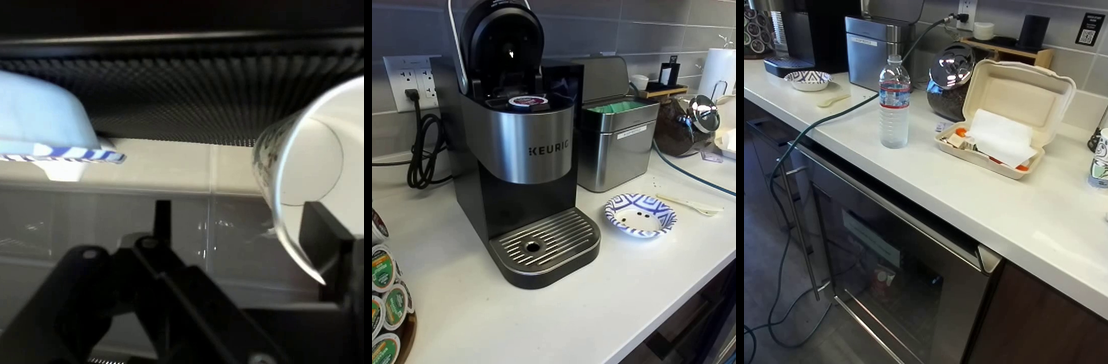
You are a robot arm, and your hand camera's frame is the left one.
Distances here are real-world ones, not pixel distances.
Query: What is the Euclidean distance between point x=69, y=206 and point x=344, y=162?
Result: 352 millimetres
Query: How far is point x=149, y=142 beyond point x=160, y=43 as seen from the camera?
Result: 341 millimetres
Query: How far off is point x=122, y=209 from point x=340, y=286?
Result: 379 millimetres
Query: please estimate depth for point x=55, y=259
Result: 507 millimetres
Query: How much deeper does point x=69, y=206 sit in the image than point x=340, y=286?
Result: 367 millimetres
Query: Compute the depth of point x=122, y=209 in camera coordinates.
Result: 487 millimetres
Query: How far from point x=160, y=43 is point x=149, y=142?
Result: 343 millimetres
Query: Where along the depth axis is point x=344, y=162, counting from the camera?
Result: 292 millimetres
